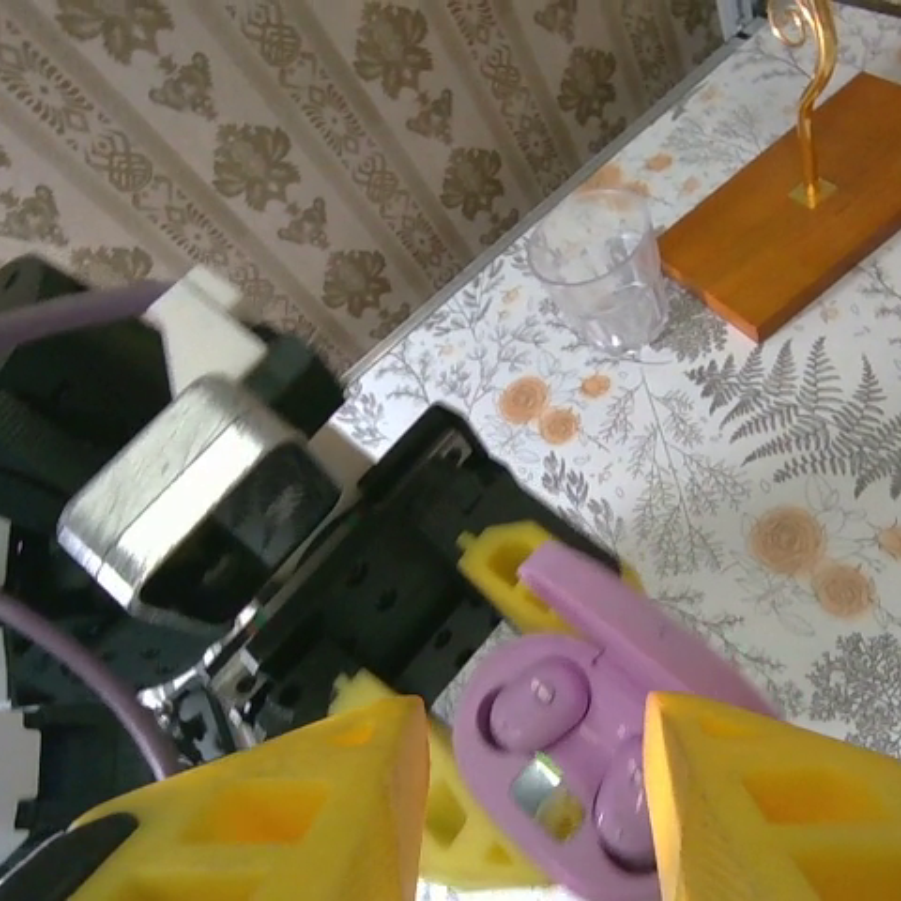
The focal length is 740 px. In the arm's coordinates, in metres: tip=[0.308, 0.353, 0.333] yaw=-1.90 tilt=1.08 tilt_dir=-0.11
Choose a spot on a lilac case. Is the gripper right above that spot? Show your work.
Lilac case: at (631, 652)
Going straight down, the gripper lands at: (793, 879)
Gap right in the picture ≈ 0.007 m, after correcting for the viewing angle (in raw pixels, the point is left of the landing spot)
Gap up in the picture ≈ 0.017 m
Picture right, in the arm's axes = (cos(yaw), sin(yaw)) = (cos(-1.90), sin(-1.90)) = (-0.323, -0.946)
Picture up, in the arm's axes = (-sin(yaw), cos(yaw)) = (0.946, -0.323)
Move = gap right × picture right + gap up × picture up = 0.007 × (-0.323, -0.946) + 0.017 × (0.946, -0.323) = (0.014, -0.012) m
Target = tip + move = (0.308, 0.353) + (0.014, -0.012) = (0.322, 0.341) m
Distance to move = √(0.014² + (-0.012)²) = 0.018 m
Lined up (within 0.02 m)? 0.018 < 0.02, so yes
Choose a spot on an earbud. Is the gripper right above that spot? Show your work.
Earbud: at (541, 704)
Going straight down, the gripper lands at: (793, 879)
Gap right in the picture ≈ -0.020 m
Gap up in the picture ≈ 0.019 m
Picture right, in the arm's axes = (cos(yaw), sin(yaw)) = (cos(-1.90), sin(-1.90)) = (-0.323, -0.946)
Picture up, in the arm's axes = (-sin(yaw), cos(yaw)) = (0.946, -0.323)
Move = gap right × picture right + gap up × picture up = -0.020 × (-0.323, -0.946) + 0.019 × (0.946, -0.323) = (0.024, 0.013) m
Target = tip + move = (0.308, 0.353) + (0.024, 0.013) = (0.332, 0.366) m
Distance to move = √(0.024² + 0.013²) = 0.027 m
Lined up (within 0.02 m)? 0.027 ≥ 0.02, so no
